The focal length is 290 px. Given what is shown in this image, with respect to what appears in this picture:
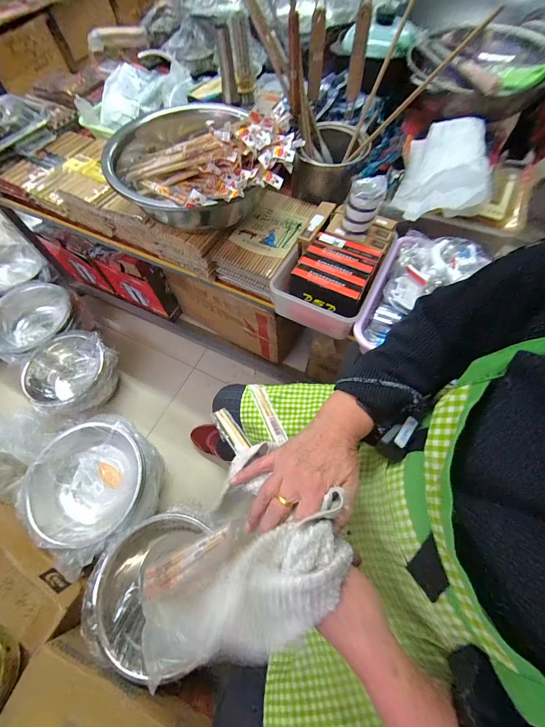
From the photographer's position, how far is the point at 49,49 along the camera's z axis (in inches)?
67.34

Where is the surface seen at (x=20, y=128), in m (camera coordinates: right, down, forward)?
(-0.726, -0.677, 0.844)

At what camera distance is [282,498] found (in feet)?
0.985

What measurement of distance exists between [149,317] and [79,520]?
2.219 feet

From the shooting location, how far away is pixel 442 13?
1.174m

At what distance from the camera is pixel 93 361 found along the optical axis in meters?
1.037

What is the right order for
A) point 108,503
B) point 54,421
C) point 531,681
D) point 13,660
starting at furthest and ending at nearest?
point 54,421 → point 108,503 → point 13,660 → point 531,681

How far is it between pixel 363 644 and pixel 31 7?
288.0 cm

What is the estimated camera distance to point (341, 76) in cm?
79.3

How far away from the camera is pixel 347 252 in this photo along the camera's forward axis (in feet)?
1.836

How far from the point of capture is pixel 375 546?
13.06 inches

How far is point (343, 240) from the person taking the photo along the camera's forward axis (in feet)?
1.858

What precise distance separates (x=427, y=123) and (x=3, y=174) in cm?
118.4

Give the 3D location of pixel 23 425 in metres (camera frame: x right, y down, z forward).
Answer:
(-0.760, 0.188, 0.891)

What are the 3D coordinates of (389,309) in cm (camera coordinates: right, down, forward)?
(21.0, -9.6, 52.7)

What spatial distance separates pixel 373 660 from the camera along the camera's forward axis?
22.8 centimetres

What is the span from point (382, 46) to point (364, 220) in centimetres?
68.4

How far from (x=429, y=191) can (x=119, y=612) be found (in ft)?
3.674

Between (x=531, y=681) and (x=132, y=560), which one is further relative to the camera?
(x=132, y=560)

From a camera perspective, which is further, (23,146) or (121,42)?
(121,42)

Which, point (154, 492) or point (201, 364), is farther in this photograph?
point (201, 364)

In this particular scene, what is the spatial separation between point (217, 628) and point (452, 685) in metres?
0.195

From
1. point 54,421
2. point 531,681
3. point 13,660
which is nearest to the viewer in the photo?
point 531,681
